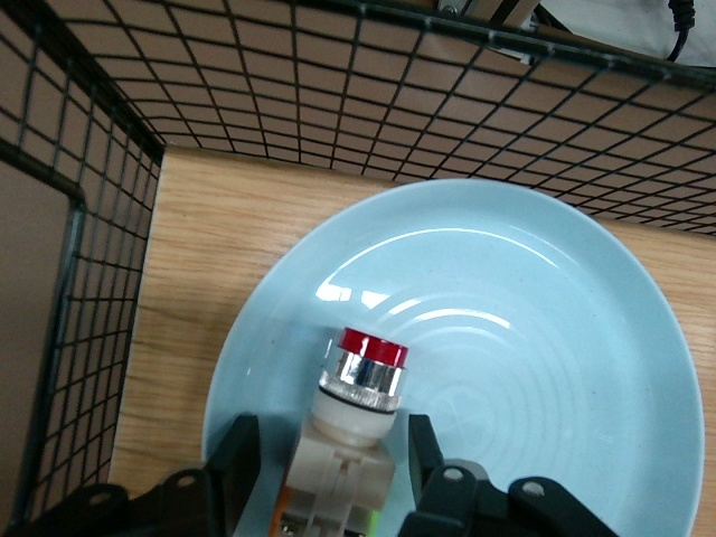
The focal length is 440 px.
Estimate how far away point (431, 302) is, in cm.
17.2
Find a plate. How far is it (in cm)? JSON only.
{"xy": [550, 366], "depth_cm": 18.3}
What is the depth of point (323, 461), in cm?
13.0
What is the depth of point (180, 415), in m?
0.160
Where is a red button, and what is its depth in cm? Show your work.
Position in the image: (361, 344)
Opposite edges: (342, 338), (405, 359)
Size in pixels = sqrt((405 - 342)^2 + (359 - 338)^2) = 66 px
Actual size: about 2.2 cm
Depth = focal length * actual size / size in pixels = 440 * 2.2 / 66 = 14.7 cm
